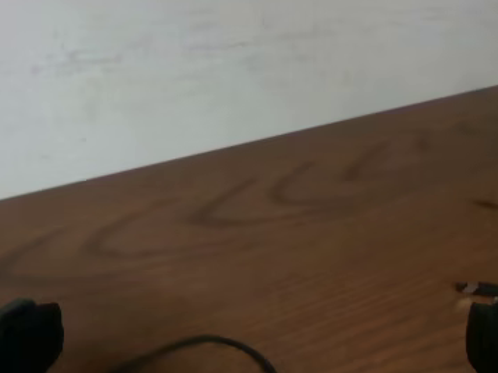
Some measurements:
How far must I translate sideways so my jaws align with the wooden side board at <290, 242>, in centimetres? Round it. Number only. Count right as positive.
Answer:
2
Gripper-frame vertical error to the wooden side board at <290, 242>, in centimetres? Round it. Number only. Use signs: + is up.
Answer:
-21
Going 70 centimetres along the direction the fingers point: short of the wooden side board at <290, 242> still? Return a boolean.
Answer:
false
